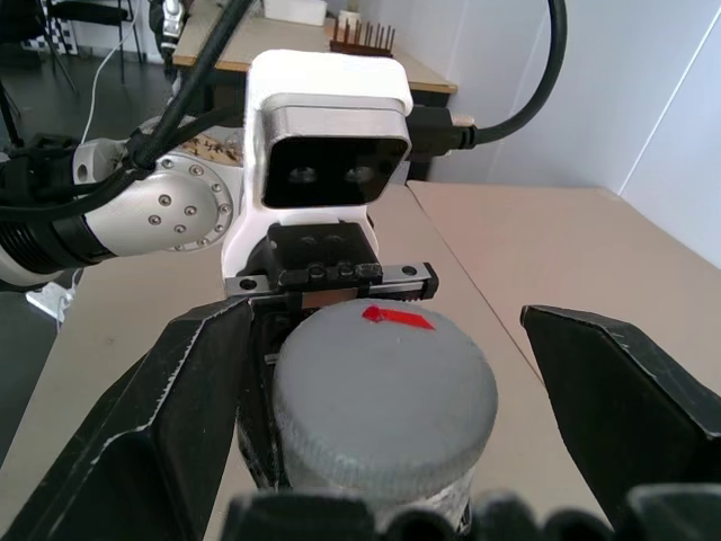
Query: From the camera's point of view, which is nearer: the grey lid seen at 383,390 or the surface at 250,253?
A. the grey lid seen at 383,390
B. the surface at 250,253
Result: A
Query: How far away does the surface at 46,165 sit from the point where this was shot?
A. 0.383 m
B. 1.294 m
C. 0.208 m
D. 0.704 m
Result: C
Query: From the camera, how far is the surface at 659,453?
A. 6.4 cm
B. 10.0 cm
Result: A
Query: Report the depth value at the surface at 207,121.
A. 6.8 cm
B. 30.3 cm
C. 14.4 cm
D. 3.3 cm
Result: C
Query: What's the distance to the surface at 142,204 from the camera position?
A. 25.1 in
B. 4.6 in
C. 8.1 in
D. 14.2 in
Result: C
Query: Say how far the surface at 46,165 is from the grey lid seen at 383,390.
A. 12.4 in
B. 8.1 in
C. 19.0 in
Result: B
